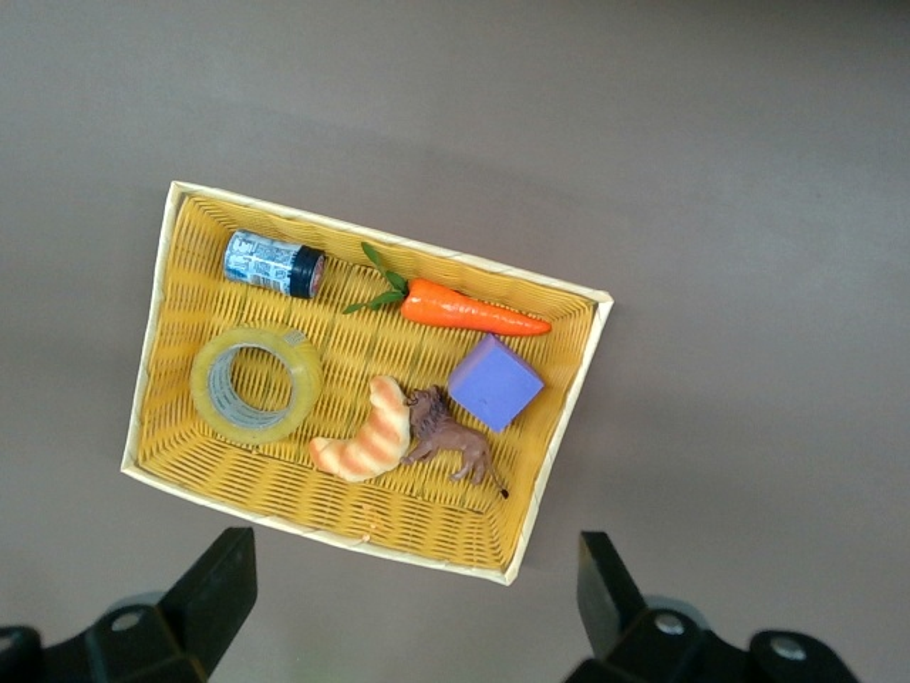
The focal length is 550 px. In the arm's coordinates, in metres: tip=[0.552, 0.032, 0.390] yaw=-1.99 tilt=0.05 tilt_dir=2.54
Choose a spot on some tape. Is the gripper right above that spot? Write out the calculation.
Tape: at (242, 423)
Spot straight below the gripper: (447, 337)
Gap right in the picture ~ -0.196 m
Gap up in the picture ~ -0.074 m
Picture right, in the arm's axes = (cos(yaw), sin(yaw)) = (cos(-1.99), sin(-1.99)) = (-0.407, -0.913)
Picture up, in the arm's axes = (-sin(yaw), cos(yaw)) = (0.913, -0.407)
Move = gap right * picture right + gap up * picture up = -0.196 * (-0.407, -0.913) + (-0.074) * (0.913, -0.407) = (0.012, 0.209) m
Goal = tip + move = (0.552, 0.032) + (0.012, 0.209) = (0.564, 0.241) m
Length of the move = sqrt(0.012**2 + 0.209**2) = 0.209 m
Lined up (within 0.02 m)? 0.209 >= 0.02, so no
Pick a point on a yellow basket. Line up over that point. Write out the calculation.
Yellow basket: at (413, 515)
Spot straight below the gripper: (447, 337)
Gap right in the picture ~ -0.038 m
Gap up in the picture ~ -0.180 m
Picture right, in the arm's axes = (cos(yaw), sin(yaw)) = (cos(-1.99), sin(-1.99)) = (-0.407, -0.913)
Picture up, in the arm's axes = (-sin(yaw), cos(yaw)) = (0.913, -0.407)
Move = gap right * picture right + gap up * picture up = -0.038 * (-0.407, -0.913) + (-0.180) * (0.913, -0.407) = (-0.149, 0.108) m
Goal = tip + move = (0.552, 0.032) + (-0.149, 0.108) = (0.403, 0.140) m
Length of the move = sqrt((-0.149)**2 + 0.108**2) = 0.184 m
Lined up before the move (within 0.02 m)? 0.184 >= 0.02, so no
